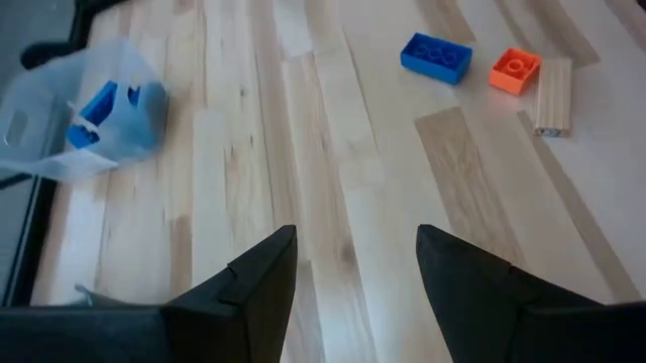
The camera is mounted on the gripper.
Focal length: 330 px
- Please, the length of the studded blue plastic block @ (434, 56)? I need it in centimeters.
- Best guess, 6.9 cm.
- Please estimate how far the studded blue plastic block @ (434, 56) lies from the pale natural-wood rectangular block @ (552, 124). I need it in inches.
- The distance is about 5.2 in.
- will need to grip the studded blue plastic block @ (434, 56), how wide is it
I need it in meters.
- 0.040 m, roughly.
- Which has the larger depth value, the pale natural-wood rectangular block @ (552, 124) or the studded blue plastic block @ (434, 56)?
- The studded blue plastic block.
